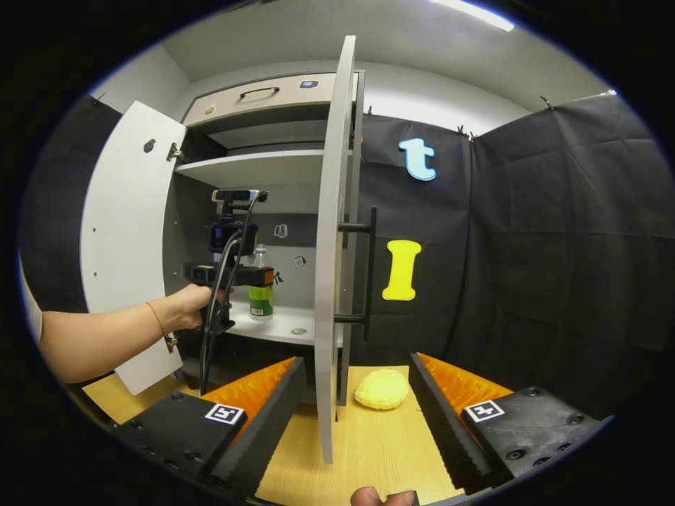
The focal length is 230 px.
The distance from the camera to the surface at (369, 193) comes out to 101 centimeters.
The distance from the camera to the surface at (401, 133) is 100 centimeters.
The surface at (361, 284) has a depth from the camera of 104 centimeters.
